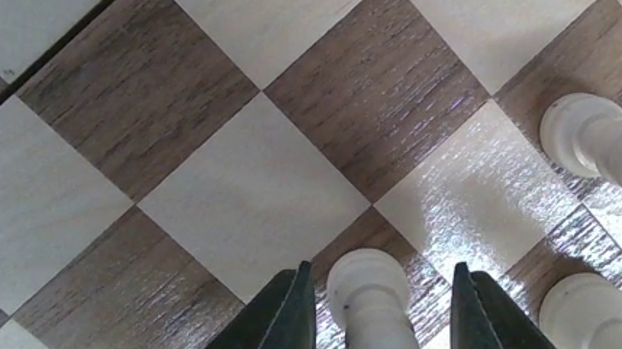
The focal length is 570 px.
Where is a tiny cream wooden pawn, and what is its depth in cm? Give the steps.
Position in the image: (368, 284)
Endpoints: (341, 328), (406, 316)
Apparent size = sqrt((406 - 341)**2 + (328 - 316)**2) = 66 px
Actual size ~ 1.2 cm
Depth = focal length * actual size / apparent size = 570 * 1.2 / 66 = 10.4 cm
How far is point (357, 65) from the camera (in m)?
0.103
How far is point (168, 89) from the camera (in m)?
0.099
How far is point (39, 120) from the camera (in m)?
0.097
